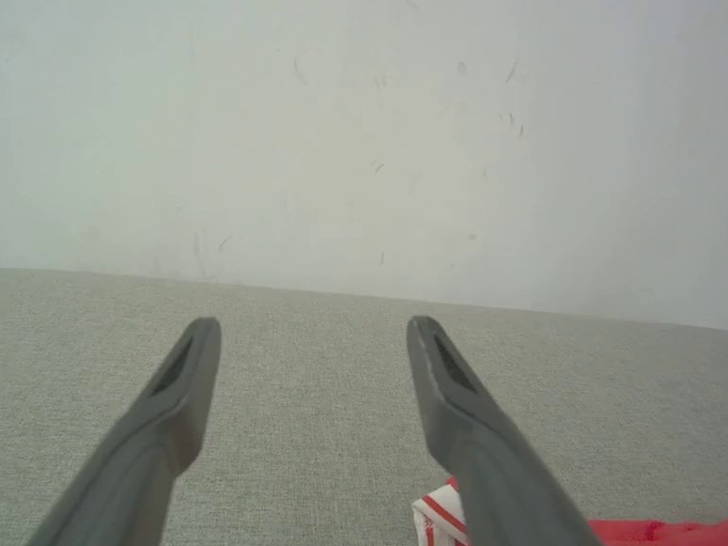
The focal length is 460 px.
<question>Estimate the camera's range to the spot at (100, 254).</question>
<answer>Around 25.3 in.</answer>
<question>Estimate the camera's range to the spot at (74, 367).</question>
<answer>Around 12.5 in.</answer>
<question>Estimate the camera's range to the spot at (619, 109).</question>
<answer>Around 25.5 in.</answer>
<question>Estimate the camera's range to the spot at (222, 271).</question>
<answer>Around 26.6 in.</answer>
